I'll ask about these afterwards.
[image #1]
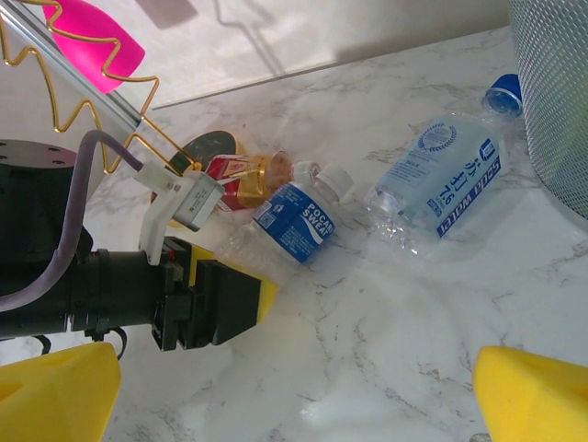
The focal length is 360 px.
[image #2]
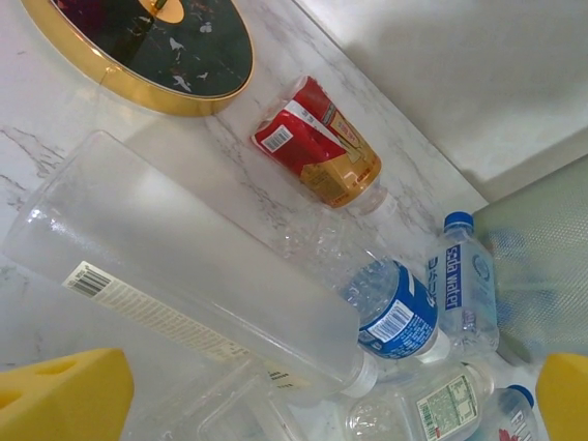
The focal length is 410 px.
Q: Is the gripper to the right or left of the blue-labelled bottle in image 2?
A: left
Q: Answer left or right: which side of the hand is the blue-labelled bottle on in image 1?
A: right
